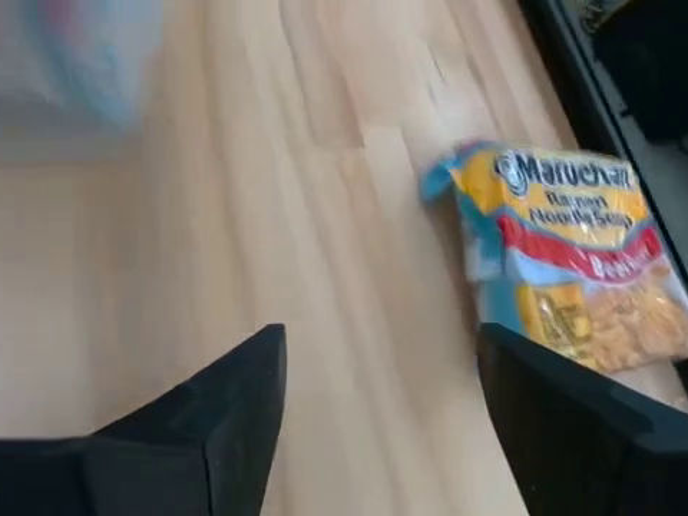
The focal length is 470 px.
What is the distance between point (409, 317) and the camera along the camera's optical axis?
0.191 meters

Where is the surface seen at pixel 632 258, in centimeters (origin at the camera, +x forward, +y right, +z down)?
(21.3, 13.3, 0.0)

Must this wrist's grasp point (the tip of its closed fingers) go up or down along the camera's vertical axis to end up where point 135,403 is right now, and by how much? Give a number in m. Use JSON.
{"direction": "down", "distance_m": 0.024}

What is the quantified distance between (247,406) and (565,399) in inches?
1.96

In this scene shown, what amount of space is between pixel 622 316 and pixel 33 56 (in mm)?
250

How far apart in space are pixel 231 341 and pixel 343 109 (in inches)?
4.73

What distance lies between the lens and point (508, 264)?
180 mm

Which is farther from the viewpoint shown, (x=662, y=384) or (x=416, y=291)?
(x=662, y=384)

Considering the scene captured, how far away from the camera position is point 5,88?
0.155 m

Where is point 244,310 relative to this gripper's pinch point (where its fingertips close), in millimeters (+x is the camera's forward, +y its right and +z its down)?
(54, -45, -1)

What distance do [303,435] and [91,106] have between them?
0.453ft

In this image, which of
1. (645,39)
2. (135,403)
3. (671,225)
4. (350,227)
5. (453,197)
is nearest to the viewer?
(135,403)

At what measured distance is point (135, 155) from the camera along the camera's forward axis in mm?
166

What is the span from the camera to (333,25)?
0.234 metres

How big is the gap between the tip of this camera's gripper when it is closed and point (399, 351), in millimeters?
77

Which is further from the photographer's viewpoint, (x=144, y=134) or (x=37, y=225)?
(x=144, y=134)

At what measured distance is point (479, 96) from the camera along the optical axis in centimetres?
26.4

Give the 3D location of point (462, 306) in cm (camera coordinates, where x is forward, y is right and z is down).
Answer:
(20.5, 5.2, 2.1)

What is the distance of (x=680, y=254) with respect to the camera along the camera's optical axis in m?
0.261

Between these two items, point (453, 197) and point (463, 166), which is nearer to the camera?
point (463, 166)

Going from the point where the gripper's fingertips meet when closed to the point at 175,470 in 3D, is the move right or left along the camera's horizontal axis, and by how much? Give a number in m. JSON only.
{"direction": "left", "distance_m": 0.028}

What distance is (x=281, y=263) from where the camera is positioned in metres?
0.176

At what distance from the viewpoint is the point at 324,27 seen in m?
0.231

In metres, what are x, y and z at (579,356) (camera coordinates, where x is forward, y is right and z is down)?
(0.177, 0.091, 0.038)

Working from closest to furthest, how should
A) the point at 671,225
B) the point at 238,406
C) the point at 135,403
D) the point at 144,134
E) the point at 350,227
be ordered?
the point at 238,406
the point at 135,403
the point at 144,134
the point at 350,227
the point at 671,225

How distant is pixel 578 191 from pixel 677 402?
12.9cm

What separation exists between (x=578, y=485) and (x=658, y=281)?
18.5 centimetres
